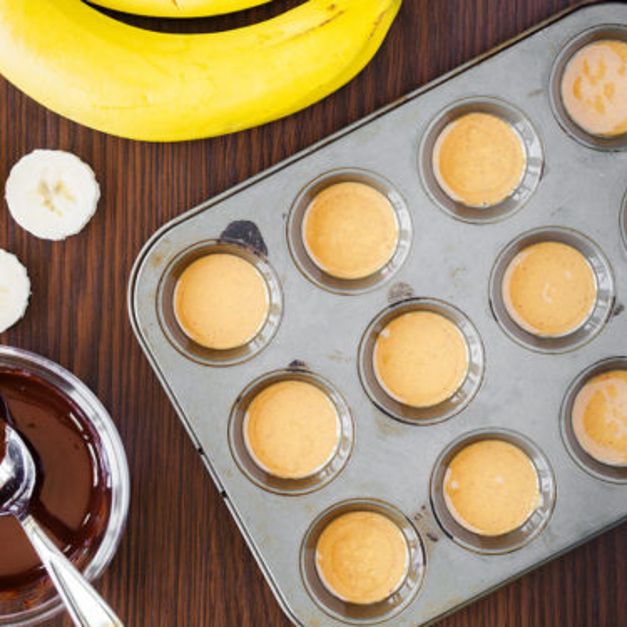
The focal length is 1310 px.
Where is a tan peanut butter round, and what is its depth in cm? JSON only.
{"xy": [490, 487], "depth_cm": 50.1}
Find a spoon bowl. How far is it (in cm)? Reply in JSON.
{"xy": [4, 482], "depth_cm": 44.8}
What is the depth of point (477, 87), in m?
0.488
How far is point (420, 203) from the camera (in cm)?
48.9
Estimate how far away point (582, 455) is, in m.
0.493
